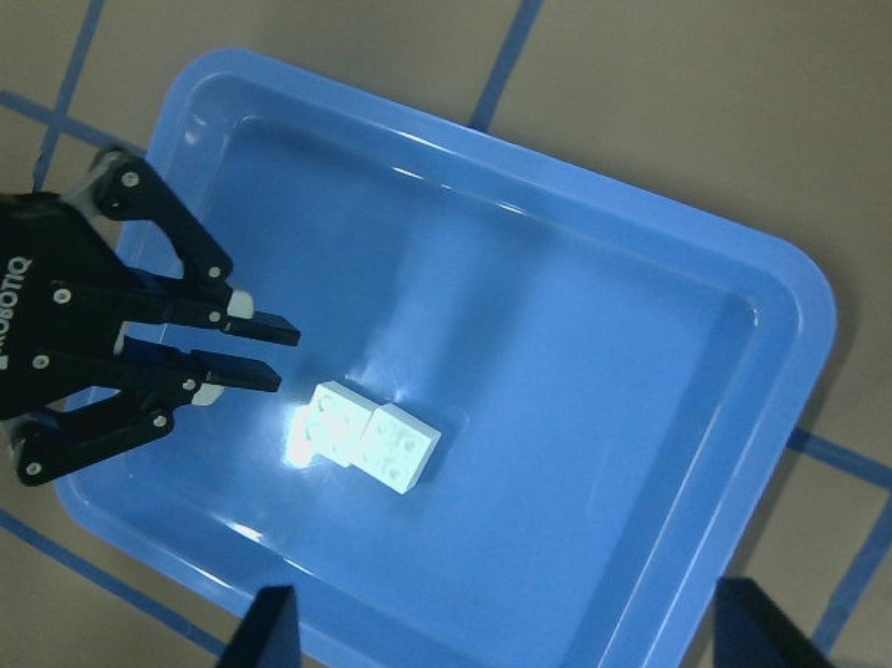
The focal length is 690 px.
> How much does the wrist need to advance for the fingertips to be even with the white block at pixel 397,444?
17.3 centimeters
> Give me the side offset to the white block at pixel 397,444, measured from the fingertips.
Left 3.9 centimeters
